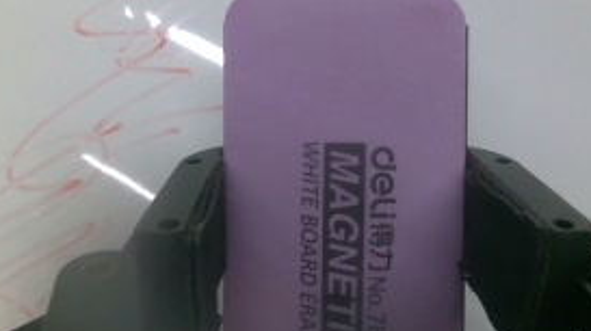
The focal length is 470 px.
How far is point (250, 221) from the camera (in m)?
0.087
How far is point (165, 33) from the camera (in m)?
0.149
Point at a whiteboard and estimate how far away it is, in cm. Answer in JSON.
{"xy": [35, 7], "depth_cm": 15.3}
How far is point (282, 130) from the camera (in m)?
0.087
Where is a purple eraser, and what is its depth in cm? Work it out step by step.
Position in the image: (347, 53)
Edges: (229, 199), (463, 201)
Size in pixels = √((463 - 229)² + (201 - 199)²) = 234 px
Actual size ≈ 4.3 cm
Distance from the camera = focal length × actual size / size in pixels = 470 × 4.3 / 234 = 8.6 cm
